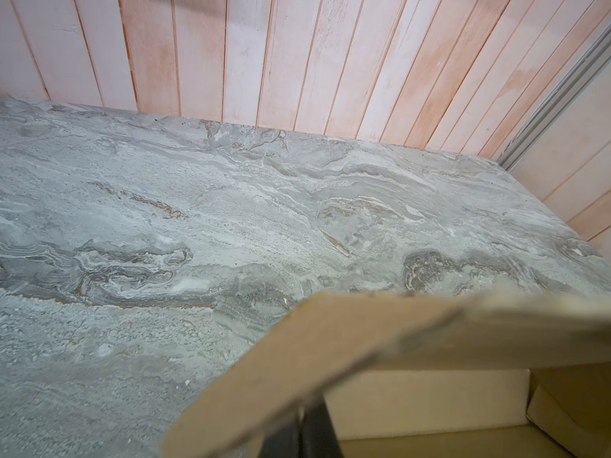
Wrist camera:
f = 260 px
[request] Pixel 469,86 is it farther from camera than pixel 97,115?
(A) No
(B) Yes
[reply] (B) Yes
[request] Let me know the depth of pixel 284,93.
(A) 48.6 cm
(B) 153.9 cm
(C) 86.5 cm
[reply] (A) 48.6 cm
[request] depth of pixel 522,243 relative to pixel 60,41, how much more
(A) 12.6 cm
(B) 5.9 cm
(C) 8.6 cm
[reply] (A) 12.6 cm
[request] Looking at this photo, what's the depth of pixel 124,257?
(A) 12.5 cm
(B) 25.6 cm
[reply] (B) 25.6 cm
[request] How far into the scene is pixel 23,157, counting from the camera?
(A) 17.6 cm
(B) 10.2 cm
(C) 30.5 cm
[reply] (C) 30.5 cm
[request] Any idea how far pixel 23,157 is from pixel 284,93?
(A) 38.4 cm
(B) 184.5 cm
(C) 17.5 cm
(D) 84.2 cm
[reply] (A) 38.4 cm
